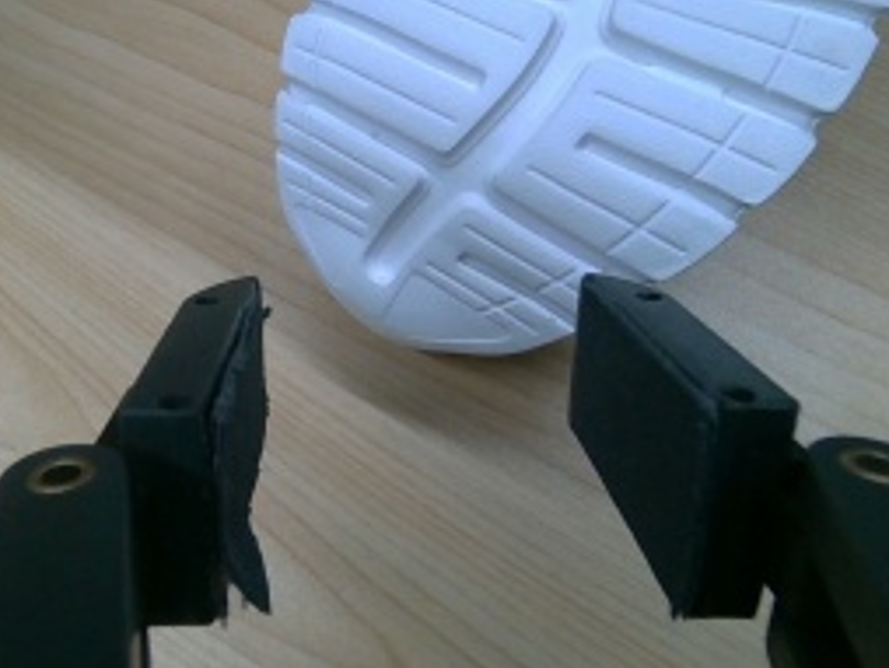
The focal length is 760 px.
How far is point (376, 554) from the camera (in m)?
0.164
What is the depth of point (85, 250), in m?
0.195
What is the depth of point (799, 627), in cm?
6.8
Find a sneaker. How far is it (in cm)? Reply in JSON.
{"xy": [582, 40], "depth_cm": 13.7}
